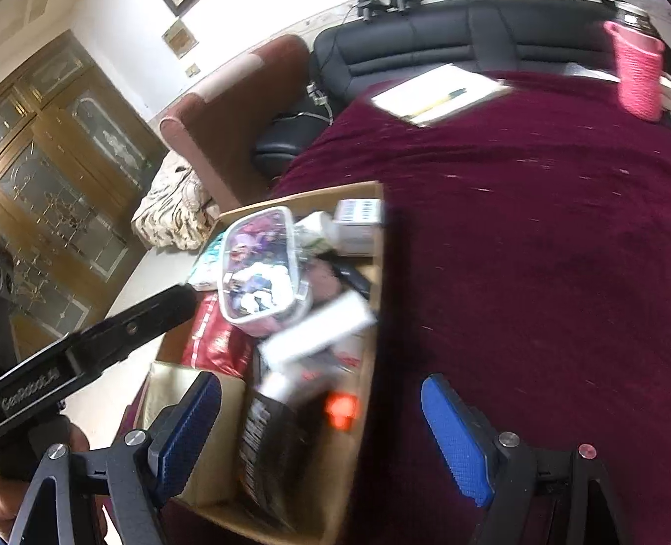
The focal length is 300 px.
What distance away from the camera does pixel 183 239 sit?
190.8 cm

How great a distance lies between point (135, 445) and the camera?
0.06 m

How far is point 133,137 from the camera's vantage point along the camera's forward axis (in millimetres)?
2393

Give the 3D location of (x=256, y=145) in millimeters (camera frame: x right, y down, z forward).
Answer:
(-361, -598, 1294)

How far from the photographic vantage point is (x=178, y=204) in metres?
1.76

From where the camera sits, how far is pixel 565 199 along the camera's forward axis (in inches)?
8.83

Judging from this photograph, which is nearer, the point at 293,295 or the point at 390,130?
the point at 293,295

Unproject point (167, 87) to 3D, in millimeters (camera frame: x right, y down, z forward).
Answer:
(-1492, -1737, 2067)

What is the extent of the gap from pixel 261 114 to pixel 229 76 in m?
0.26

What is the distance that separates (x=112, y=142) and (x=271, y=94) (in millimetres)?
2114

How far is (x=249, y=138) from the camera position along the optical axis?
129.2 cm

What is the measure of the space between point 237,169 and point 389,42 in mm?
933

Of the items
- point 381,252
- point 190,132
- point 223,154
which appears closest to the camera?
point 381,252

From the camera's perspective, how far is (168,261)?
7.380ft

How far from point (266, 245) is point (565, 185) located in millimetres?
296

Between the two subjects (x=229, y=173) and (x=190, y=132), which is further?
(x=229, y=173)

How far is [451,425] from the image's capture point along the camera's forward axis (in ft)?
0.26

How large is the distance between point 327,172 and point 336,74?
1253 millimetres

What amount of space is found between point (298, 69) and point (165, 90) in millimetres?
1614

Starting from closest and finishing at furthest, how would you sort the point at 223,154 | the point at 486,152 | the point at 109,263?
the point at 486,152
the point at 223,154
the point at 109,263

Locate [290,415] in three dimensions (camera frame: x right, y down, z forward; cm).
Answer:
(-2.7, 8.7, 16.9)

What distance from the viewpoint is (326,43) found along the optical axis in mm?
1237

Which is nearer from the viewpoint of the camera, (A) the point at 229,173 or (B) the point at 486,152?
(B) the point at 486,152
